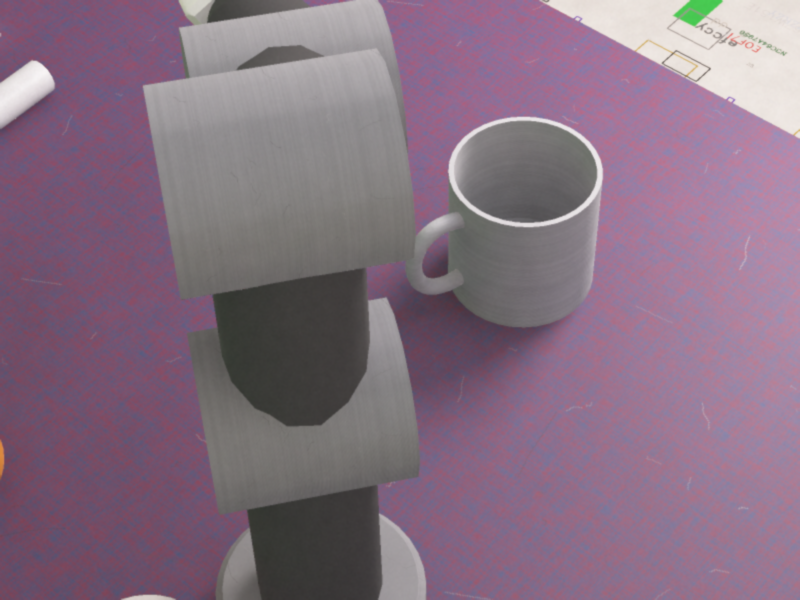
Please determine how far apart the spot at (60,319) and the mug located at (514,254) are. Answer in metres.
0.285

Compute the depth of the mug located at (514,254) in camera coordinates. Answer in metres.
1.016

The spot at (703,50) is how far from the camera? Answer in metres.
2.538

